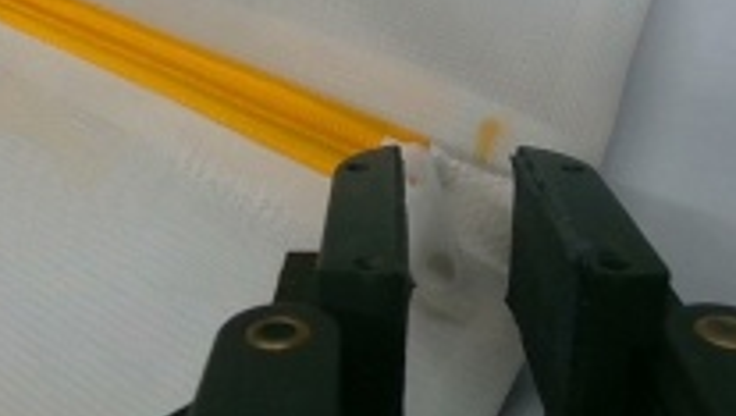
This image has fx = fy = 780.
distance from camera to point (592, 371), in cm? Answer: 7.3
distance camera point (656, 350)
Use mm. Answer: 72
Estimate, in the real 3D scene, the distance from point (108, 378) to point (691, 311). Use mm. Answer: 100
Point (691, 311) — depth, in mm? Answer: 71
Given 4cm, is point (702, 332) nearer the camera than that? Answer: nope
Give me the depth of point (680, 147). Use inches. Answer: 5.0
